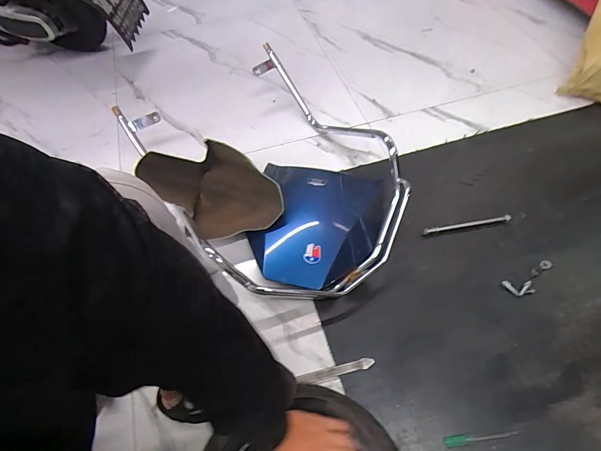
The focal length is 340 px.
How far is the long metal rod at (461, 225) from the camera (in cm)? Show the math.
Opposite edges: (422, 232), (511, 217)
Actual size ≈ 23.9 cm
Size in the image = √((511 - 422)² + (232 - 217)²) = 90 px
Depth = focal length × actual size / size in the image = 340 × 23.9 / 90 = 90.3 cm
